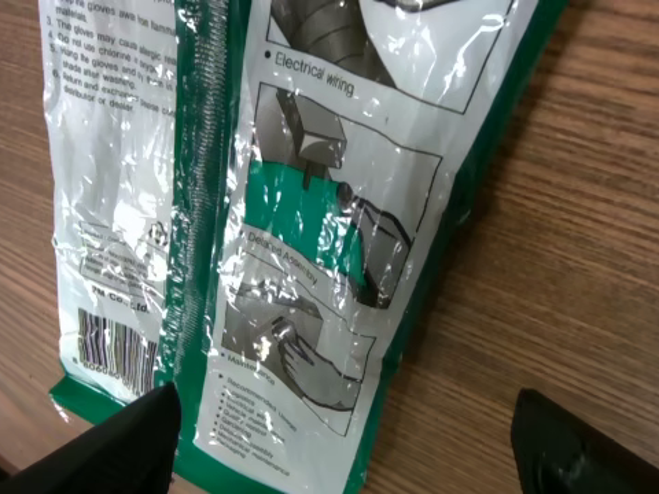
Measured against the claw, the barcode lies left.
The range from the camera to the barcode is 0.171 m.
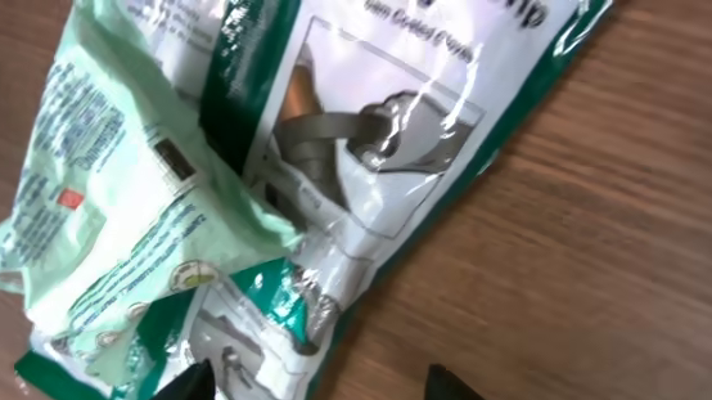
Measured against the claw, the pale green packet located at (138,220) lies left.
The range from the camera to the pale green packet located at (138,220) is 0.102 m.
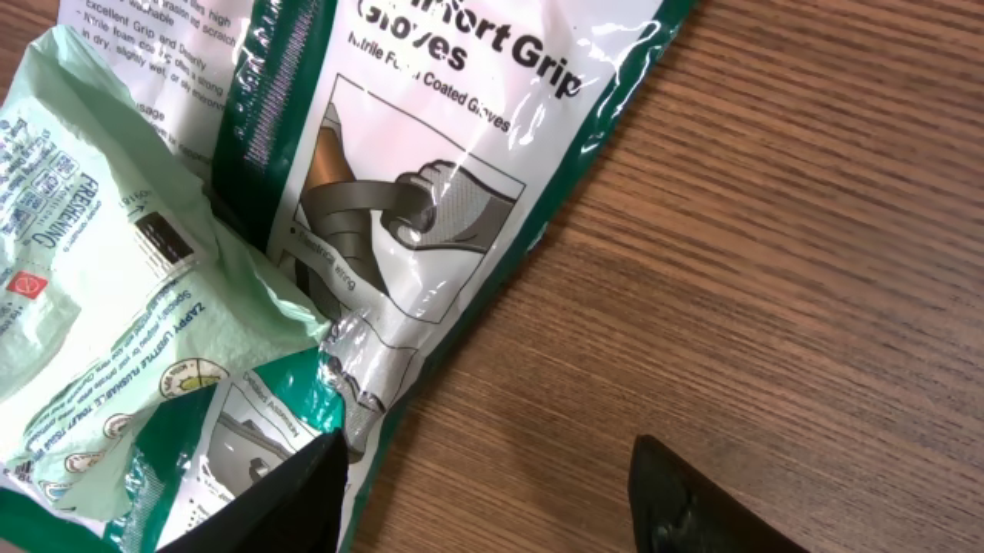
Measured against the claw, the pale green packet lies left.
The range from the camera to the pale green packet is 0.095 m.
